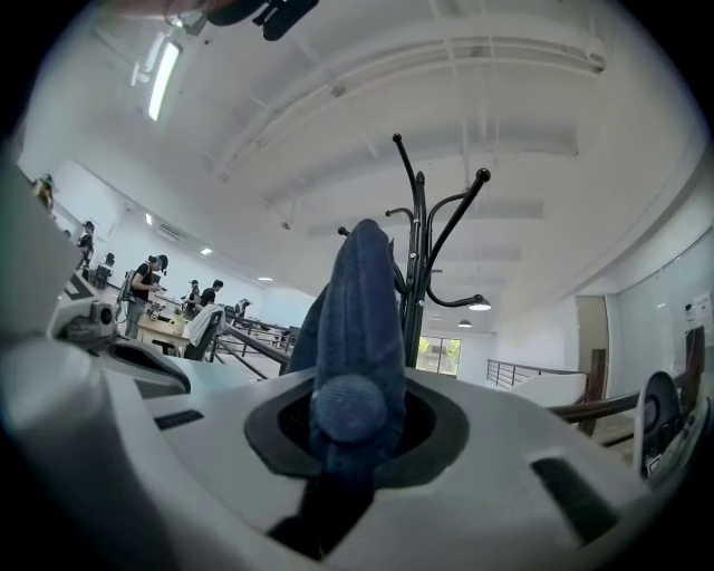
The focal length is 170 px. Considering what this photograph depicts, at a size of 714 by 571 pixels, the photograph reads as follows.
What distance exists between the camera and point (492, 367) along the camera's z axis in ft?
14.43

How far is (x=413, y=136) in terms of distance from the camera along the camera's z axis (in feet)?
5.67

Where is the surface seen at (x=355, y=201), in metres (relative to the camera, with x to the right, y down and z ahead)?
(-0.050, -1.582, 3.147)

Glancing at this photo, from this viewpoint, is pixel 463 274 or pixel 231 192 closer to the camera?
pixel 231 192

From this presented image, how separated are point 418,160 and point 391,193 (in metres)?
0.83

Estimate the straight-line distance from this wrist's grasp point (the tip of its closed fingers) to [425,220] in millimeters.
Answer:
382

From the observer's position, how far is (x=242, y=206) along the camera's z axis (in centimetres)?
319.4

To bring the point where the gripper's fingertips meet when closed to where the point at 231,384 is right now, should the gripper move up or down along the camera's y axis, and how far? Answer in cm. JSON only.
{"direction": "down", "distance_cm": 60.9}

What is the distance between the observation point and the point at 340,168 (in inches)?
96.60

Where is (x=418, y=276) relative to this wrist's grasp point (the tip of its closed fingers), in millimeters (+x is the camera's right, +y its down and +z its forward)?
(131, -63, 224)

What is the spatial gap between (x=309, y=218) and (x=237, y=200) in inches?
67.80

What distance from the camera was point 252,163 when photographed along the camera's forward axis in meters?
2.31

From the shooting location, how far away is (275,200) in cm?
326.2

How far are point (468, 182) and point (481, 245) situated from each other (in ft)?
7.39

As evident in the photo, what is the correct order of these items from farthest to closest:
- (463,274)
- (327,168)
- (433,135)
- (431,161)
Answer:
(463,274)
(327,168)
(431,161)
(433,135)

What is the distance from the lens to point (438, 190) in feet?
7.99

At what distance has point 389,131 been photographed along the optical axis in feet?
5.68

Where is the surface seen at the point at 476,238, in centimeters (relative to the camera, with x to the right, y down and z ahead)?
(255.5, -92.5, 312.1)

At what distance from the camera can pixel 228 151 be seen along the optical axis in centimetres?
193.0

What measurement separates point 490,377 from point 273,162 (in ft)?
26.62

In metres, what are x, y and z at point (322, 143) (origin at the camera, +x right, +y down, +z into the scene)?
(-0.508, -2.012, 2.027)

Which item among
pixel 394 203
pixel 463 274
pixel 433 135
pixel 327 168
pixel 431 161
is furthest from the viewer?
pixel 463 274

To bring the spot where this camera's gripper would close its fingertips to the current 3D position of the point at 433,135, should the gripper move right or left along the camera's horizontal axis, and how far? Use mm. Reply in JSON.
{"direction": "right", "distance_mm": 968}

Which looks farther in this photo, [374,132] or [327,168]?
[327,168]

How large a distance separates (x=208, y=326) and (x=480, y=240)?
15.251 ft

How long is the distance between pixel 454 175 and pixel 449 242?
1.71m

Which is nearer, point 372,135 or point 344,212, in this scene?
point 372,135
